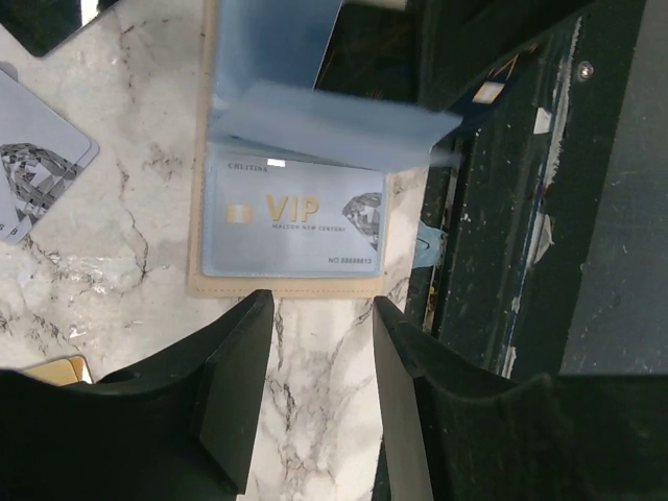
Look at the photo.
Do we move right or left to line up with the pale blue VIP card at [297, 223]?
Left, I think.
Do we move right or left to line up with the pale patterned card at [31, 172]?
Left, I think.
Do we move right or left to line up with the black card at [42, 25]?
Left, I think.
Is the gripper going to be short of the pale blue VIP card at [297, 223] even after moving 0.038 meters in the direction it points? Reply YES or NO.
YES.
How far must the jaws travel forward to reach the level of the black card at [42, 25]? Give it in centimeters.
Roughly 8.5 centimeters ahead of the tips.
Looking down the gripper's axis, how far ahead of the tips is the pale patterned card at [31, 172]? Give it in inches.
Roughly 1.9 inches.
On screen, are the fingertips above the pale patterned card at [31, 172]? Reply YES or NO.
NO.
